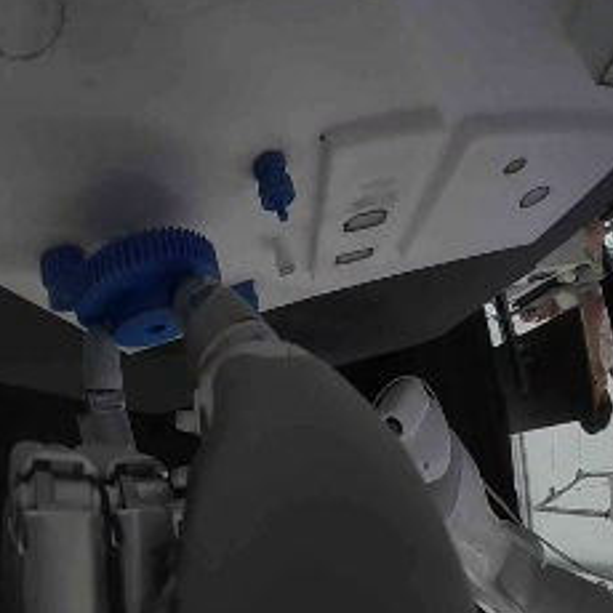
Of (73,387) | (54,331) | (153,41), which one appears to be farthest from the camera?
(73,387)

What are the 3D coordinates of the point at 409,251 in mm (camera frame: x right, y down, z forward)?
(71, -31, 250)

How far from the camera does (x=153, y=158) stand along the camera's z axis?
0.119 m

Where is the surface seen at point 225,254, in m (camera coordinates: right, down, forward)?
(-0.044, -0.024, 0.198)

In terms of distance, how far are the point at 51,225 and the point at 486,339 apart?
178.8cm

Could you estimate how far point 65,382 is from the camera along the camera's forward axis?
0.965 feet

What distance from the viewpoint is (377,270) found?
0.937ft

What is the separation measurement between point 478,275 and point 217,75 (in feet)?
1.178

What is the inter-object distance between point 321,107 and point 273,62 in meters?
0.028

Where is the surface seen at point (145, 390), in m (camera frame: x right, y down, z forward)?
(-0.206, 0.084, 0.423)

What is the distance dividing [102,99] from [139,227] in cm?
6.5

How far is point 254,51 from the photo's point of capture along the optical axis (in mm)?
100

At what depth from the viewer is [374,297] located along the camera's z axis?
14.14 inches

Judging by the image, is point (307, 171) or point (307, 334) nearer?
point (307, 171)

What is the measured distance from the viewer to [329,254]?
0.220 metres

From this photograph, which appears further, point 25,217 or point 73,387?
point 73,387

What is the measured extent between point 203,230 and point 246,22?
0.095m

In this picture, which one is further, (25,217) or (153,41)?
(25,217)

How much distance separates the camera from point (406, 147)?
0.153 metres

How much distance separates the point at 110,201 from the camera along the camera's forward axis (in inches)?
4.95

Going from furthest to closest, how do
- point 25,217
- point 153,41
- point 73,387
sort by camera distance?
1. point 73,387
2. point 25,217
3. point 153,41

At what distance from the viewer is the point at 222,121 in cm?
11.9

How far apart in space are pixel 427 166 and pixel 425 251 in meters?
0.109
